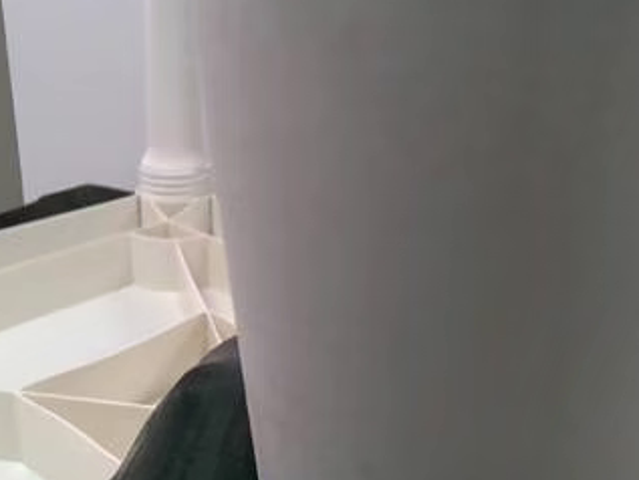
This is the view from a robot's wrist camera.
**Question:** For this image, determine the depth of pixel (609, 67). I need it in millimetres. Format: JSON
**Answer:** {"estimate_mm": 47}

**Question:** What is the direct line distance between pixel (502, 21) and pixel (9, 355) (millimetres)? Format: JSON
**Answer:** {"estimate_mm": 394}

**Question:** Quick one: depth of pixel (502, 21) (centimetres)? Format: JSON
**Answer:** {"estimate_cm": 4.6}

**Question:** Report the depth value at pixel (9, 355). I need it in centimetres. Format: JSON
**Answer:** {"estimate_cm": 40.0}

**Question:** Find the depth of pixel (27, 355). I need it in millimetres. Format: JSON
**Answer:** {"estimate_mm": 401}

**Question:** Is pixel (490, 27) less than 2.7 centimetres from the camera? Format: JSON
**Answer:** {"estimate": false}

